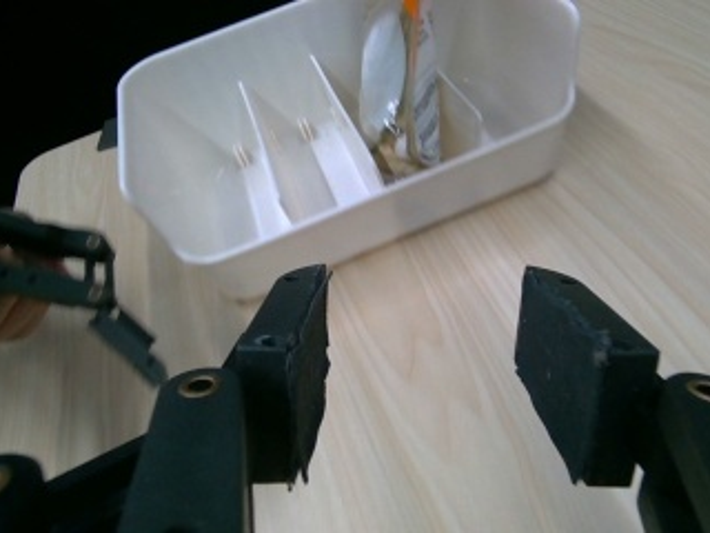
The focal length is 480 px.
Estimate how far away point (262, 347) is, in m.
0.072
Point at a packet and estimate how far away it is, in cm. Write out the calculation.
Location: (398, 112)
Opposite edges: (361, 91), (439, 89)
Size in pixels = sqrt((439 - 361)^2 + (91 - 89)^2) = 78 px
True size: about 4.3 cm
Distance from the camera = focal length * true size / size in pixels = 480 * 4.3 / 78 = 26.5 cm
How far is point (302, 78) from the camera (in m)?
0.327
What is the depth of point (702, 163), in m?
0.273
